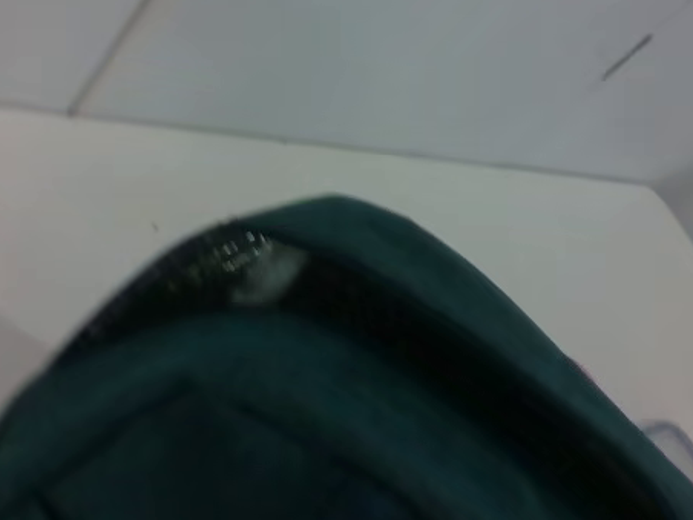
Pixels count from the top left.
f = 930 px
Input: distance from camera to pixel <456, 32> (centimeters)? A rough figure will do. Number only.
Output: 54
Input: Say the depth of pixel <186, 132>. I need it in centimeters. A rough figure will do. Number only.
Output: 53
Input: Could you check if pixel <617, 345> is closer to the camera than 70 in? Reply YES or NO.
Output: YES
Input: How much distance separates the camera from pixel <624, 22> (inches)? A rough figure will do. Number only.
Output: 24
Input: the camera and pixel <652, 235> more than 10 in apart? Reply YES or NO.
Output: YES
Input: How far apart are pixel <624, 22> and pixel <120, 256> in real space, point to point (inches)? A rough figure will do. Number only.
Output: 14
